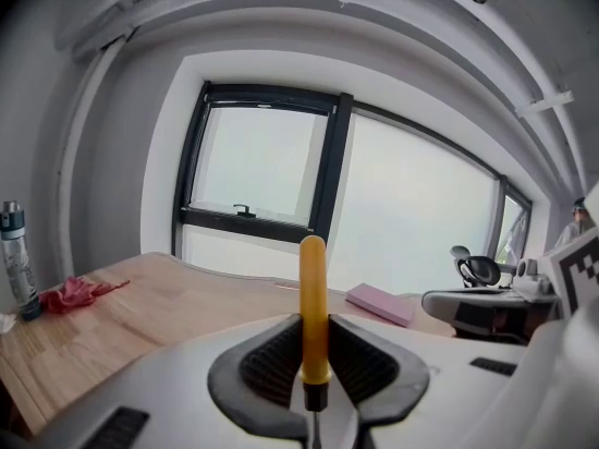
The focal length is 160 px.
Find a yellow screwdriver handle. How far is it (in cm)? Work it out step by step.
Position in the image: (312, 249)
Edge pixels: (301, 310), (327, 309)
Size in pixels = √((327 - 301)² + (310 - 309)²) = 26 px
True size ≈ 1.7 cm
Distance = focal length · true size / size in pixels = 160 · 1.7 / 26 = 10.5 cm
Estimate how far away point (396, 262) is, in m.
1.10
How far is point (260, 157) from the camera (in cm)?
92.8
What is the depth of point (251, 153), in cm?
91.8
